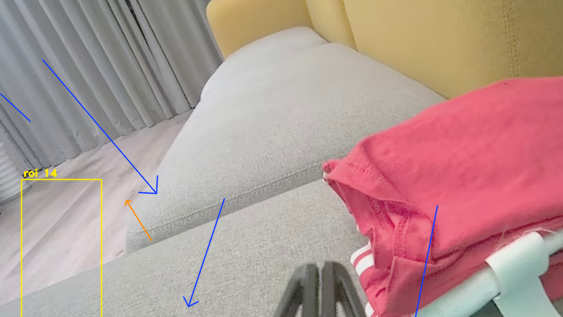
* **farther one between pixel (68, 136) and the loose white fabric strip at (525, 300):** Pixel (68, 136)
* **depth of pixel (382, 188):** 22.1 centimetres
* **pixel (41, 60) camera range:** 364.9 centimetres
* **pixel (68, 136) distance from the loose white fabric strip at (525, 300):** 411.2 centimetres
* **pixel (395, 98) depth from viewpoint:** 68.6 centimetres
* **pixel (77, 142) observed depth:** 383.9 centimetres
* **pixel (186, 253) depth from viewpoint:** 38.2 centimetres
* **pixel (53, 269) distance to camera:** 157.6 centimetres
